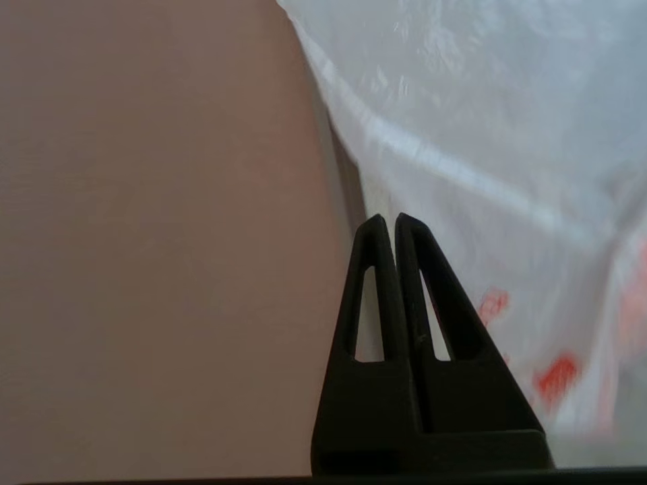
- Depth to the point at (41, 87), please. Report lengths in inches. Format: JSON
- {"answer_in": 8.6}
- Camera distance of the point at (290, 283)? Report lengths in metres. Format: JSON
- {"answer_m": 0.285}
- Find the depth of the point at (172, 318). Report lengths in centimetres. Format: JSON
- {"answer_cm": 25.8}
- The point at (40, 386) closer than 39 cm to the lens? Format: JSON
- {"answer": true}
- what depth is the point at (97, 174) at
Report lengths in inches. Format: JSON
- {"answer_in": 9.2}
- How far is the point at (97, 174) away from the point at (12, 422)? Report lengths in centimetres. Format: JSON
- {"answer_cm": 13.0}
